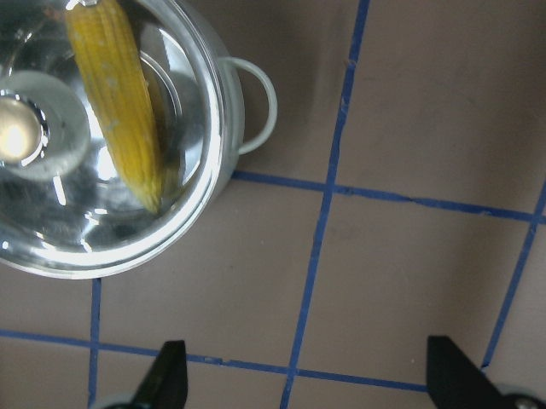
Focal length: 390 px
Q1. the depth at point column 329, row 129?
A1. about 41.7 centimetres

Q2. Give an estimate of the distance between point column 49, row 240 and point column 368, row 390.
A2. about 40.7 centimetres

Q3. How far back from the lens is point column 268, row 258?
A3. about 45.4 centimetres

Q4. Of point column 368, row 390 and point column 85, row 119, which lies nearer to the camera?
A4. point column 85, row 119

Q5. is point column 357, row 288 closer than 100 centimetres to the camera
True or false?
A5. true

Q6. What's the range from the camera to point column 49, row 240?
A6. about 32.6 centimetres

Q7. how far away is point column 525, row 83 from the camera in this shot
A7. about 40.6 centimetres

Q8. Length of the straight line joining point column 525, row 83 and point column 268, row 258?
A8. about 33.1 centimetres

